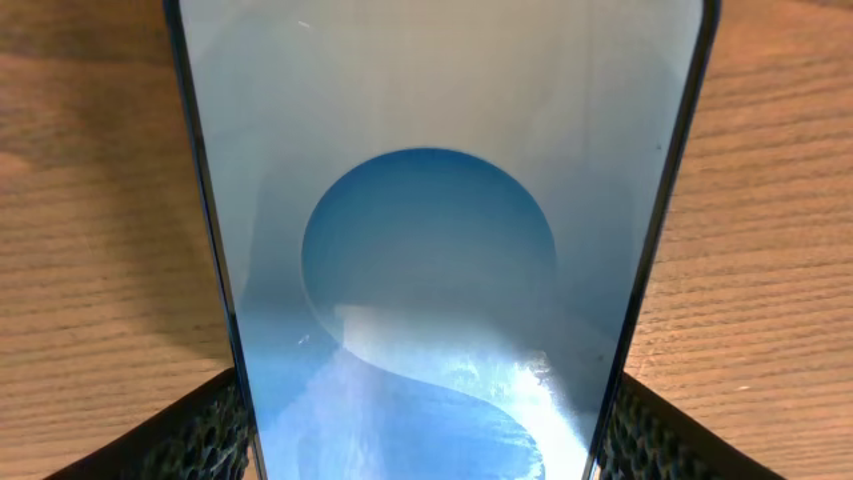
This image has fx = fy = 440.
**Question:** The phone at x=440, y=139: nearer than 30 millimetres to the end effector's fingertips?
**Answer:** Nope

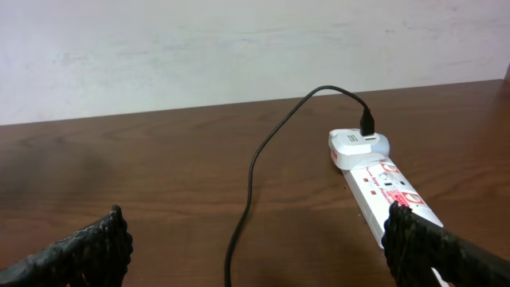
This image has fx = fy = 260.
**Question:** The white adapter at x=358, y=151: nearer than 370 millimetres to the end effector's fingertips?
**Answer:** Yep

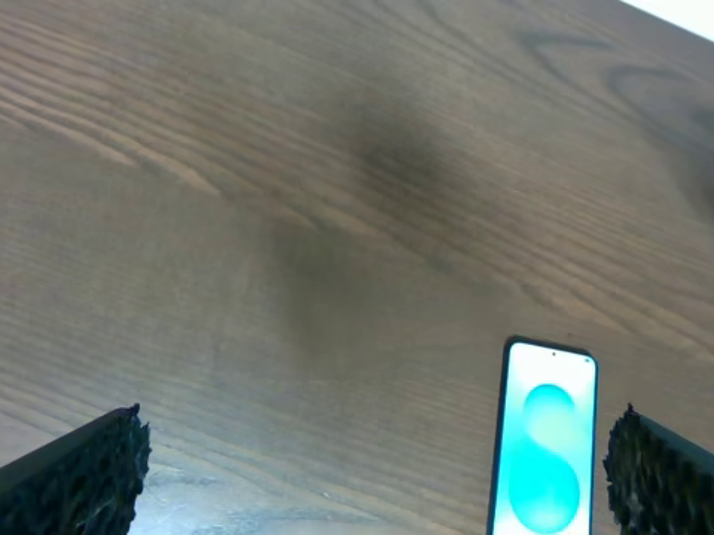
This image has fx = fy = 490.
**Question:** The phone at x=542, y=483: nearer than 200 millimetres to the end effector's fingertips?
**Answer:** Nope

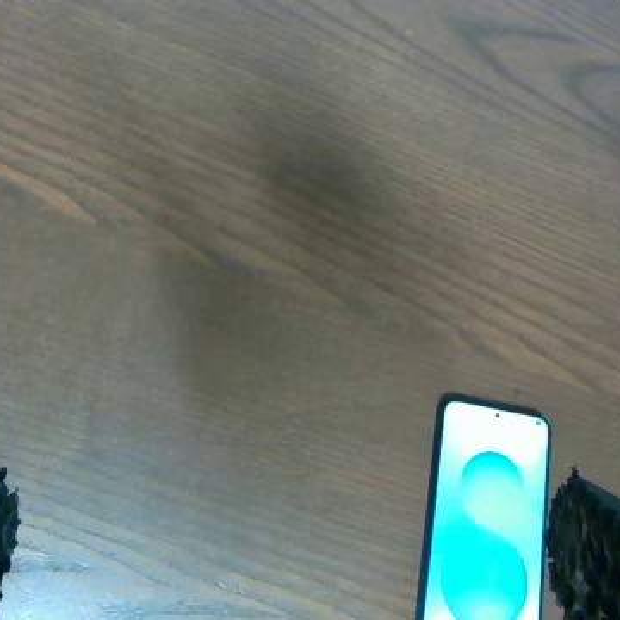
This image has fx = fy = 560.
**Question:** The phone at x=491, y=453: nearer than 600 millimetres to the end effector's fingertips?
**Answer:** Yep

